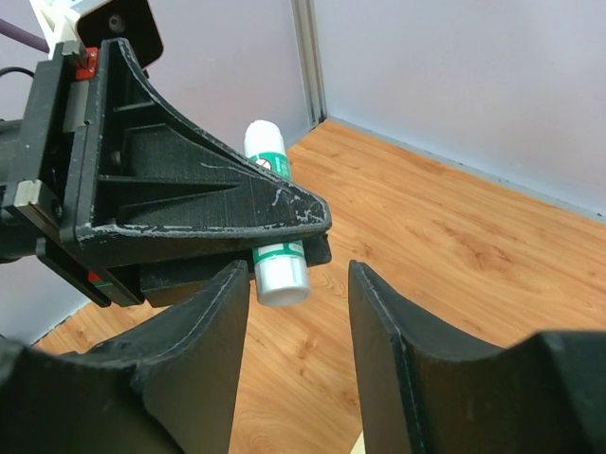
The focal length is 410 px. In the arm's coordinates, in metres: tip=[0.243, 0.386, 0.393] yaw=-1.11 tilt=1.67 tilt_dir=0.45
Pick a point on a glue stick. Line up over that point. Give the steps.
Glue stick: at (281, 268)
Spot straight below the gripper: (282, 273)
Error right in the picture ≈ 0.000 m
Error up in the picture ≈ -0.001 m
Picture right, in the arm's axes = (cos(yaw), sin(yaw)) = (cos(-1.11), sin(-1.11)) = (0.445, -0.896)
Picture up, in the arm's axes = (-sin(yaw), cos(yaw)) = (0.896, 0.445)
Move = error right × picture right + error up × picture up = 0.000 × (0.445, -0.896) + (-0.001) × (0.896, 0.445) = (-0.001, 0.000) m
New position = tip + move = (0.243, 0.386) + (-0.001, 0.000) = (0.242, 0.386) m
Length of the move = √((-0.001)² + 0.000²) = 0.001 m
Already lined up (within 0.02 m)? 0.001 < 0.02, so yes
